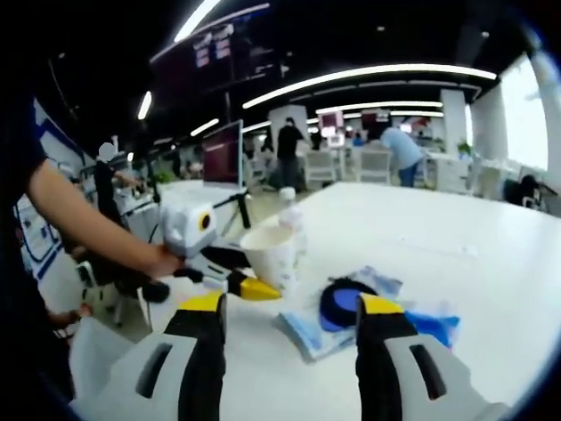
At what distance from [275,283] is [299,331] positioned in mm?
109

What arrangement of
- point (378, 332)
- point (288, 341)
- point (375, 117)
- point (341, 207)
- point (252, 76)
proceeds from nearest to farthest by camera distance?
point (378, 332) < point (288, 341) < point (252, 76) < point (341, 207) < point (375, 117)

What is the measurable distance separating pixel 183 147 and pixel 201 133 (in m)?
0.617

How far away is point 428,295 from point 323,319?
21.6 cm

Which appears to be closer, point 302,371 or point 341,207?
point 302,371

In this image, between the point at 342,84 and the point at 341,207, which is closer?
the point at 341,207

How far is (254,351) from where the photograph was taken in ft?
0.777

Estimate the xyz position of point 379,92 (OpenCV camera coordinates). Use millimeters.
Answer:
(2790, -3418, 4059)

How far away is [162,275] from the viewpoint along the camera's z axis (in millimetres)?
244

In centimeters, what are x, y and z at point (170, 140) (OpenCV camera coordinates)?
(-297.5, -189.1, 420.2)

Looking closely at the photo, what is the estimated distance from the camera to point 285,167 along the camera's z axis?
3.614m

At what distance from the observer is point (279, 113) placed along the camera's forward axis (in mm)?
4649

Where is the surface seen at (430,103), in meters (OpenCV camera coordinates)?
(4.251, -3.117, 3.446)

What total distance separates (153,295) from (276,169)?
361.8cm

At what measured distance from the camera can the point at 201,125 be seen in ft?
14.673

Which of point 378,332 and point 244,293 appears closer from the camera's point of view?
point 378,332

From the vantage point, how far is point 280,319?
29.6 centimetres

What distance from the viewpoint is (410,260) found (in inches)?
14.29

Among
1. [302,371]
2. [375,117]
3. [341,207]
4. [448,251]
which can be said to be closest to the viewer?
[302,371]

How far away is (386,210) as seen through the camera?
654mm

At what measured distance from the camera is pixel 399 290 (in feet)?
0.904

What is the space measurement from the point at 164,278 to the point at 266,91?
4.835 meters

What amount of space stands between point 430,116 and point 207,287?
20.141 ft
